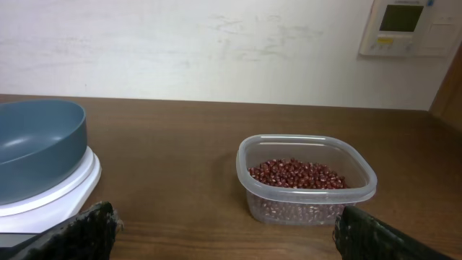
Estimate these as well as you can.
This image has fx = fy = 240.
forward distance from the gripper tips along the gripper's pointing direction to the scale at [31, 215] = 126 mm
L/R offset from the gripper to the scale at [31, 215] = Left by 225 mm
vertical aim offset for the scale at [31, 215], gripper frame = Down by 127 mm
